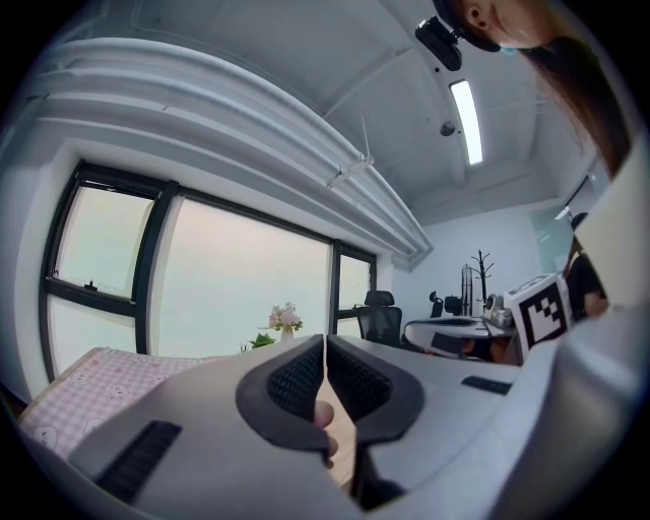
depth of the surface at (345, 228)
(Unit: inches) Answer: 63.3 inches
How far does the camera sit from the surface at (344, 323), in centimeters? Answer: 185.2 centimeters
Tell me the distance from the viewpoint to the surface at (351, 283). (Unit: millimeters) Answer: 2040 millimeters
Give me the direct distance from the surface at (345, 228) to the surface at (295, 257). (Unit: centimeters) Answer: 61.9 centimeters
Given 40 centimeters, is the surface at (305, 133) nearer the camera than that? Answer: no
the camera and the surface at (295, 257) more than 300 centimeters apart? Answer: no
